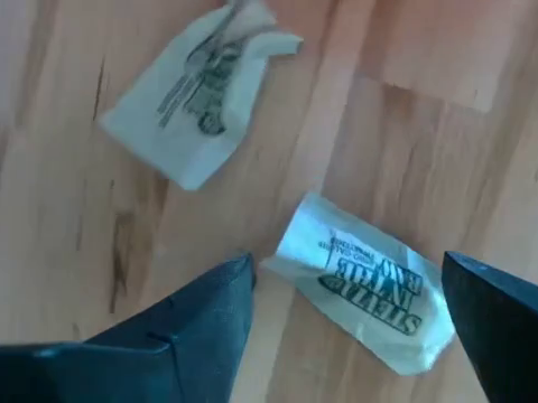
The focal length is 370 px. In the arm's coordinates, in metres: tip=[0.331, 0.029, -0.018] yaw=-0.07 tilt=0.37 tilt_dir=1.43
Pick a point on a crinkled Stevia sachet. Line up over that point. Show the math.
Crinkled Stevia sachet: at (363, 279)
Going straight down, the gripper lands at: (353, 264)
Gap right in the picture ≈ 0.002 m
Gap up in the picture ≈ -0.003 m
Picture right, in the arm's axes = (cos(yaw), sin(yaw)) = (cos(-0.07), sin(-0.07)) = (0.998, -0.070)
Picture up, in the arm's axes = (-sin(yaw), cos(yaw)) = (0.070, 0.998)
Move = gap right * picture right + gap up * picture up = 0.002 * (0.998, -0.070) + (-0.003) * (0.070, 0.998) = (0.002, -0.003) m
Target = tip + move = (0.331, 0.029) + (0.002, -0.003) = (0.333, 0.026) m
Distance to move = sqrt(0.002^2 + (-0.003)^2) = 0.004 m
Lined up to begin with (within 0.02 m)? 0.004 < 0.02, so yes
